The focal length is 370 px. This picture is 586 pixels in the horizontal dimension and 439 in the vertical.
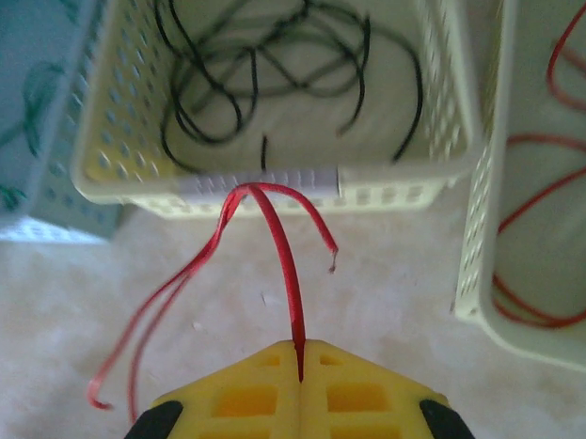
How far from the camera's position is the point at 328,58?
11.31 inches

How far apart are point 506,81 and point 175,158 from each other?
0.223m

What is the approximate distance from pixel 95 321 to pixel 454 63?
281mm

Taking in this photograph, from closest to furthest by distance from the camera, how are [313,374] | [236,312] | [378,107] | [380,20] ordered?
[313,374] < [236,312] < [378,107] < [380,20]

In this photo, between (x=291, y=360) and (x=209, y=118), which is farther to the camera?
(x=209, y=118)

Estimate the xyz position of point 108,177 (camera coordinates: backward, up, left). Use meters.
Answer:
(-0.212, 0.024, 0.106)

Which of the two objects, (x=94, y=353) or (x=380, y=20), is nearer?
(x=94, y=353)

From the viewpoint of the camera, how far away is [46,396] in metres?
0.252

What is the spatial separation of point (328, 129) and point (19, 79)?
29.9 cm

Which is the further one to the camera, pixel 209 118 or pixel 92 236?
pixel 209 118

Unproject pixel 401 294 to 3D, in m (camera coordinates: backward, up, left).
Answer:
(-0.229, -0.047, -0.067)

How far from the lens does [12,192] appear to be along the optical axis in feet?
1.009

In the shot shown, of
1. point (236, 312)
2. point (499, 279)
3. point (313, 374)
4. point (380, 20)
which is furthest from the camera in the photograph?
point (380, 20)

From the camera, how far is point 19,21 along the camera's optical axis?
0.368 m

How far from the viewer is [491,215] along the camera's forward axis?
0.155 m

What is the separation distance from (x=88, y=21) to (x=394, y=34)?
21.3 centimetres

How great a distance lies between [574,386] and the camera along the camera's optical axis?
0.647 ft

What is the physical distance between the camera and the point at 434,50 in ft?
0.776

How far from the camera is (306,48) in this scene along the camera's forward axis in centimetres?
29.4

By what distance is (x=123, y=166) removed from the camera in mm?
226

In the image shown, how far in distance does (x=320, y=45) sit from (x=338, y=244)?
162 mm

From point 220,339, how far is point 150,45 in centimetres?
21.4

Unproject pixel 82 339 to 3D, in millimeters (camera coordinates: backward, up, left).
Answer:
(-260, -85, 149)
